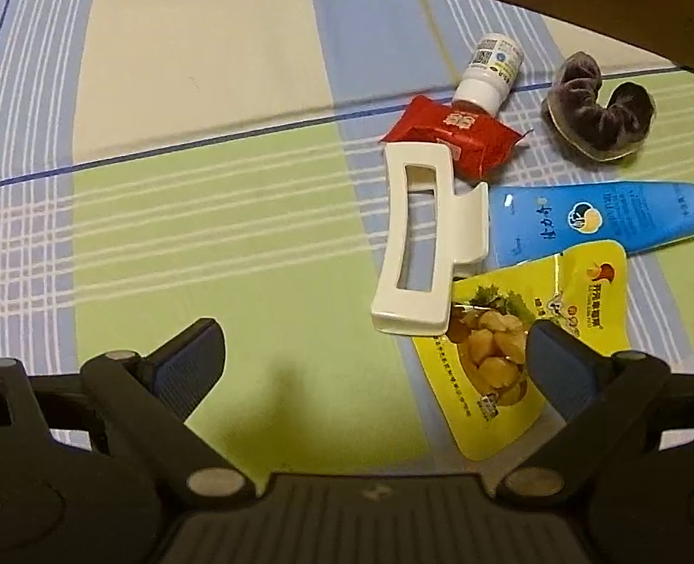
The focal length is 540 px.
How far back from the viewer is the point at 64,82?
272 millimetres

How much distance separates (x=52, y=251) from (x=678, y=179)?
34.4 centimetres

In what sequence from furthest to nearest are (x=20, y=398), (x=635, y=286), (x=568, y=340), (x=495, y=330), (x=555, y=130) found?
1. (x=555, y=130)
2. (x=635, y=286)
3. (x=495, y=330)
4. (x=568, y=340)
5. (x=20, y=398)

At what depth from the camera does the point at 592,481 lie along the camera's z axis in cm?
6.5

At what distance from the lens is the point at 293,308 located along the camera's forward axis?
0.245 m

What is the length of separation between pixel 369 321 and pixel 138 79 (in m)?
0.183

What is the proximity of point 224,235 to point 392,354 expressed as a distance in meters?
0.095

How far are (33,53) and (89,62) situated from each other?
0.045 meters

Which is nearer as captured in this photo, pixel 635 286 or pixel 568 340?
pixel 568 340

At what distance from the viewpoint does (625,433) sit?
0.236ft

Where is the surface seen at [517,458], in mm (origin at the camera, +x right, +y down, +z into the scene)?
(72, 79, 223)

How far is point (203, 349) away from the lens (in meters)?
0.128

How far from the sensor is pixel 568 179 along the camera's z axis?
27.1 centimetres

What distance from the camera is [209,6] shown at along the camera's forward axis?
0.956ft

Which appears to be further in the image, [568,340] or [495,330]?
[495,330]

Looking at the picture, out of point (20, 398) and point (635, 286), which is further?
point (635, 286)

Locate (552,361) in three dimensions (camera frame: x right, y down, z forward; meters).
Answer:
(0.048, 0.020, 0.123)

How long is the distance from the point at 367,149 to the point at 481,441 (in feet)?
0.495

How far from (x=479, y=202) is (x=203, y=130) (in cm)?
14.3

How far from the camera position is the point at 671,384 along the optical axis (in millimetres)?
85

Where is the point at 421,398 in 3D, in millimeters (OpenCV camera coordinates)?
(32, 51, 234)

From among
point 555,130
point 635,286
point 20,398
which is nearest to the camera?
point 20,398

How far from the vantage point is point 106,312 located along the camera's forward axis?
238 millimetres
